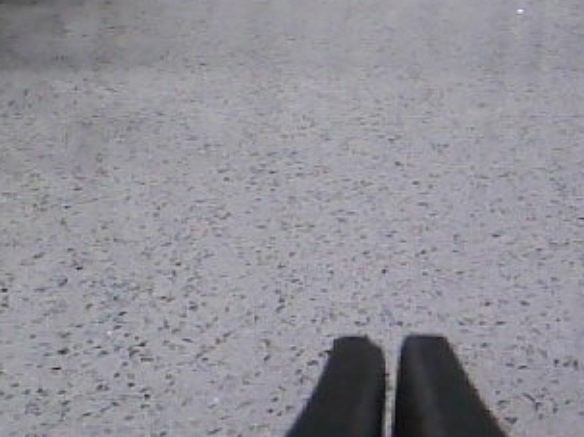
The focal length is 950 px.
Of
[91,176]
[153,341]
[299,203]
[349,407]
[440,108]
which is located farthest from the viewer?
[440,108]

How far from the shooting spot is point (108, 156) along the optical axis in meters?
0.384

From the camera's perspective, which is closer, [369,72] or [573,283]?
[573,283]

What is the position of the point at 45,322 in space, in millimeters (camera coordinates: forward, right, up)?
(287, -70, -29)

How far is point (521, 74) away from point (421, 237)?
0.546ft

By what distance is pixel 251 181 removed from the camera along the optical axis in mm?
360

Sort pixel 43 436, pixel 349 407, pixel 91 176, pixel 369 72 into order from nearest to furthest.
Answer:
pixel 349 407 → pixel 43 436 → pixel 91 176 → pixel 369 72

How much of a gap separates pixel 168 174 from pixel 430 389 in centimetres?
27.7

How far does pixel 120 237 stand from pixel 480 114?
0.169m

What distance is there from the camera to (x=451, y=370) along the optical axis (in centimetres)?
10.5

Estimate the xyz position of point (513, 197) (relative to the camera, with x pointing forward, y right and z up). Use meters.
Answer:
(0.340, 0.080, 0.007)

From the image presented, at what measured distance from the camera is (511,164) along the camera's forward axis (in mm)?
363

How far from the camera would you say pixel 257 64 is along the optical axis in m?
0.476

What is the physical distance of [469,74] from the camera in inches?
17.78

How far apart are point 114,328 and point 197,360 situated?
0.030 meters

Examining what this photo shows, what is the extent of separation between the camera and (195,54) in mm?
490

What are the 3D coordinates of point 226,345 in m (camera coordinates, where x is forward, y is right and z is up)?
(0.272, -0.018, -0.035)

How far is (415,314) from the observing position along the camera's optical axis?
0.280 m

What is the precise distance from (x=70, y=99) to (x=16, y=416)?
0.718 feet

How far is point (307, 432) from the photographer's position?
0.299 ft

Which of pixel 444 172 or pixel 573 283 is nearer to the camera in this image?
pixel 573 283

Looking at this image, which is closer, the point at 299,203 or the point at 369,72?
the point at 299,203

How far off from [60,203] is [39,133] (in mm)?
68
